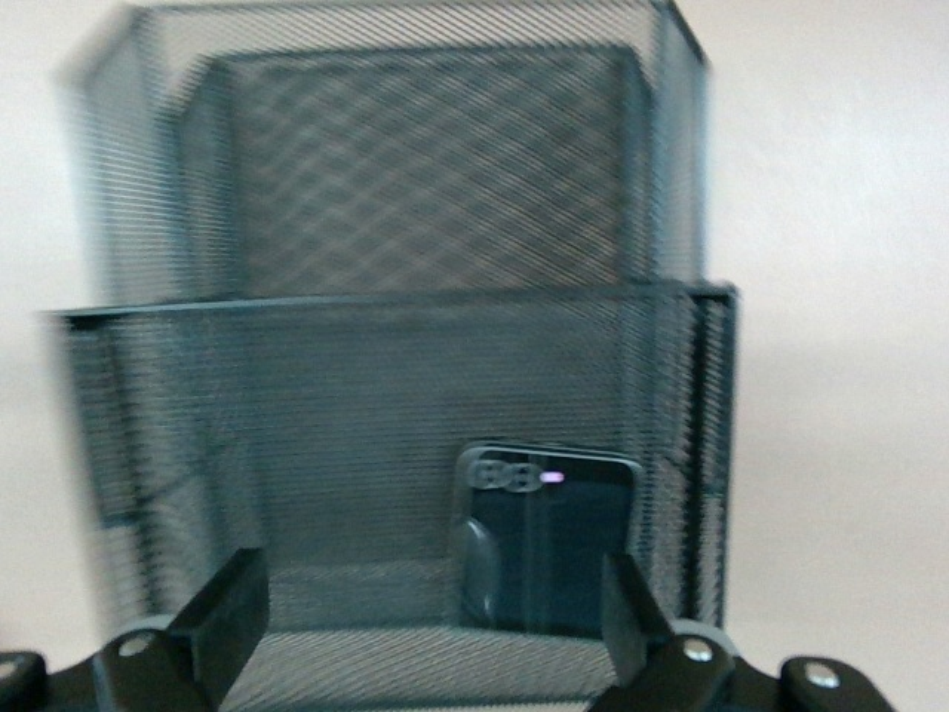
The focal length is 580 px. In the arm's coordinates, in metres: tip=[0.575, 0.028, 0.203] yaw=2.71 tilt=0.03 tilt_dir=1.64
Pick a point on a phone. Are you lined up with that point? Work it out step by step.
Phone: pixel (549, 508)
Going straight down, the gripper lands at: (453, 407)
Gap right in the picture ≈ 0.041 m
Gap up in the picture ≈ -0.010 m
Picture right, in the arm's axes = (cos(yaw), sin(yaw)) = (cos(2.71), sin(2.71)) = (-0.908, 0.418)
Picture up, in the arm's axes = (-sin(yaw), cos(yaw)) = (-0.418, -0.908)
Move = gap right × picture right + gap up × picture up = 0.041 × (-0.908, 0.418) + (-0.010) × (-0.418, -0.908) = (-0.033, 0.026) m
New position = tip + move = (0.575, 0.028) + (-0.033, 0.026) = (0.542, 0.054) m
Distance to move = √((-0.033)² + 0.026²) = 0.042 m
Lined up (within 0.02 m)? 0.042 ≥ 0.02, so no
